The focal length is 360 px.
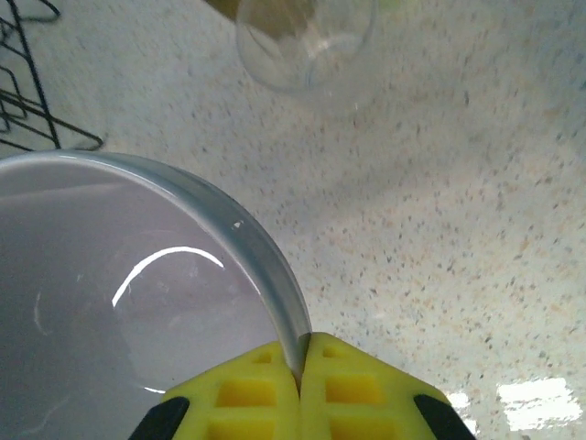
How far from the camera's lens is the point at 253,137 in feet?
0.889

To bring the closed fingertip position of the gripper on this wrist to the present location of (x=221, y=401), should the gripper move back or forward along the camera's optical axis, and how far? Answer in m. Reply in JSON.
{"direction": "back", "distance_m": 0.028}

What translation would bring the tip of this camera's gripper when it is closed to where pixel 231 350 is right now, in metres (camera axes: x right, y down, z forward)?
(-0.025, 0.012, 0.039)

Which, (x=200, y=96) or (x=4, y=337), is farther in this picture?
(x=200, y=96)

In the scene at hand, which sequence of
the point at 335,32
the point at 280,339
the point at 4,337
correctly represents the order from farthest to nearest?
the point at 335,32 > the point at 4,337 > the point at 280,339

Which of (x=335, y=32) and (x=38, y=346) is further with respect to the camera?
(x=335, y=32)

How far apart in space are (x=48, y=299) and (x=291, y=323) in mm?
102

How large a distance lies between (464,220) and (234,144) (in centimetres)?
17.2

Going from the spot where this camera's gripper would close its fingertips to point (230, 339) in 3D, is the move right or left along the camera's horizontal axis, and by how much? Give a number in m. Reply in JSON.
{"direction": "left", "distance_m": 0.025}

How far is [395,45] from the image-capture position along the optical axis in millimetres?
233

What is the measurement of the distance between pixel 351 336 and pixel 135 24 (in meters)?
0.322

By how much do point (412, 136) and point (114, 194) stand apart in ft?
0.591

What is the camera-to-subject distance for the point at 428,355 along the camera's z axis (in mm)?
221

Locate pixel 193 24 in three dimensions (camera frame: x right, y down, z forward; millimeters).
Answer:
(-83, -165, 294)

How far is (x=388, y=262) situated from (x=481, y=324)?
64mm

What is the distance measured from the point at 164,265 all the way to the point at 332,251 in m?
0.134

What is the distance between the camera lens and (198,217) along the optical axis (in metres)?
0.073

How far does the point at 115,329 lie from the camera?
0.458 feet

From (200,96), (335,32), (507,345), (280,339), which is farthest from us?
(200,96)

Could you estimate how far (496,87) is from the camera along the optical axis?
0.689 feet

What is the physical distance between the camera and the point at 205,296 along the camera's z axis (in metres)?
0.134

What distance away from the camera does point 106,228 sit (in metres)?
0.127

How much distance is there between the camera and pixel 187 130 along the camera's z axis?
29.5 cm

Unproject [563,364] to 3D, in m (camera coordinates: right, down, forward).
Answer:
(0.148, 0.077, 0.195)

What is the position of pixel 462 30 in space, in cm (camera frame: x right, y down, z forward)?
(10.3, -11.8, 21.7)

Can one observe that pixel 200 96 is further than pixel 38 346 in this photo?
Yes

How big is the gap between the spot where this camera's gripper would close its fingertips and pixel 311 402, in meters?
0.033
